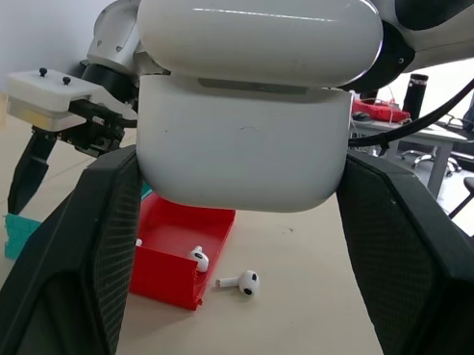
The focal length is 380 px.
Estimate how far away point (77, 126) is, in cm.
29.4
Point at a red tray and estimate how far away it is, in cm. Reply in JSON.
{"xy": [171, 229], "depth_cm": 38.3}
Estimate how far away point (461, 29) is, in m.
0.276
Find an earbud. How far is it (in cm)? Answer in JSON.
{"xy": [248, 283], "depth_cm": 30.0}
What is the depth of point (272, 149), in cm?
8.6
